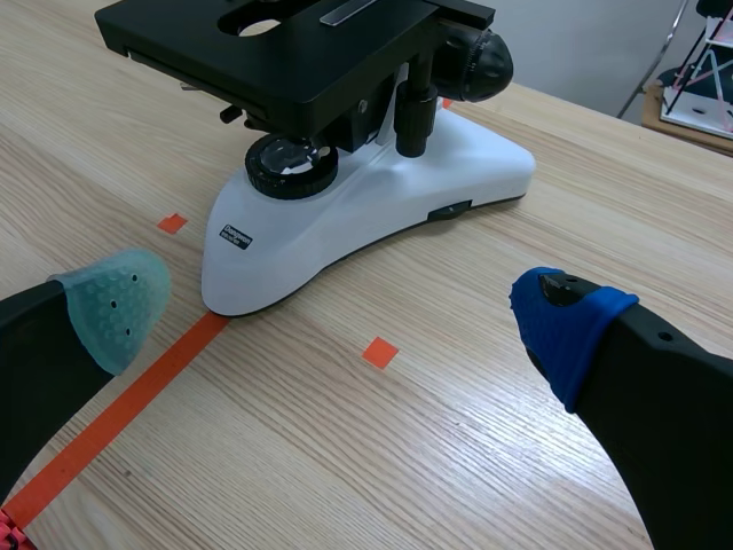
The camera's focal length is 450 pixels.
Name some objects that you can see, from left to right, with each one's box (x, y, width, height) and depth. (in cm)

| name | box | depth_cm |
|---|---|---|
| orange tape strip | [3, 313, 226, 216] | 25.8 |
| orange tape strip | [157, 213, 31, 21] | 38.0 |
| orange tape square | [362, 337, 37, 32] | 31.4 |

